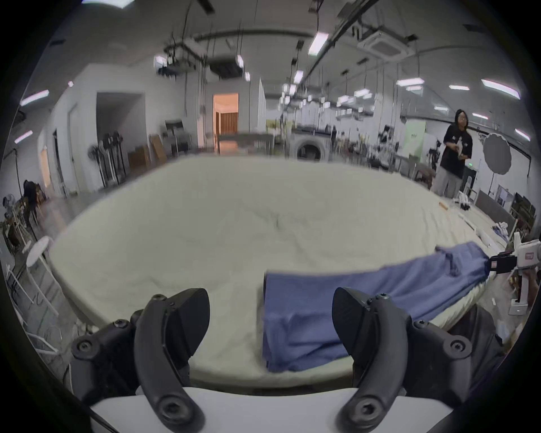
<question>What distance is the surface at [181, 119] from the camera at? In centimeters, please.</question>
<answer>approx. 509.2 centimeters</answer>
<question>What distance is the surface at [360, 298] from the camera at? In centimeters, please.</question>
<answer>approx. 7.2 centimeters</answer>
<question>What distance is the surface at [244, 199] from the camera at? In centimeters, please.</question>
<answer>approx. 47.3 centimeters</answer>
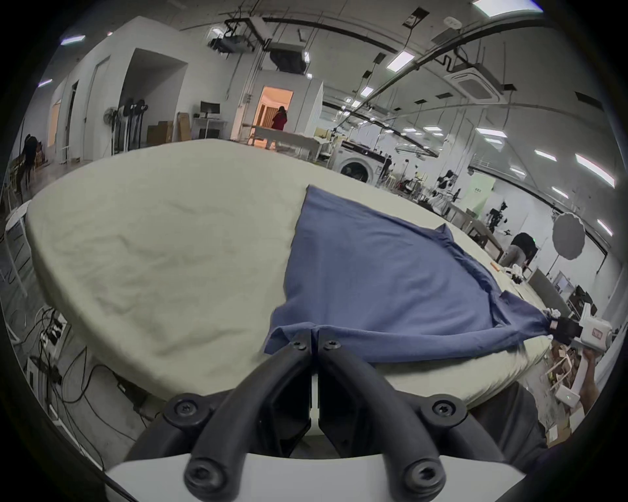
<question>What distance is the surface at [409, 285] from the camera at? In centimeters, please.</question>
<answer>approx. 25.3 centimeters</answer>
<question>What distance is the surface at [204, 352] from the camera at? In centimeters, please.</question>
<answer>approx. 10.8 centimeters</answer>
<question>What distance is the surface at [296, 196] from the camera at? In centimeters, please.</question>
<answer>approx. 42.4 centimeters</answer>
